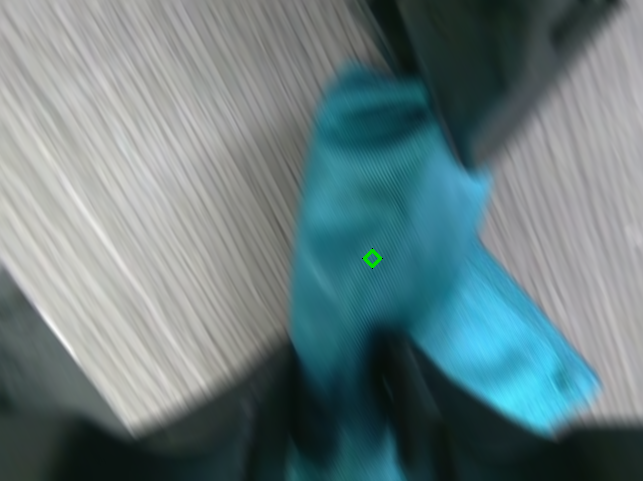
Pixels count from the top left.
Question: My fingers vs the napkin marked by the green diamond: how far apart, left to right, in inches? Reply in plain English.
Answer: Something like 0.3 inches to the right.

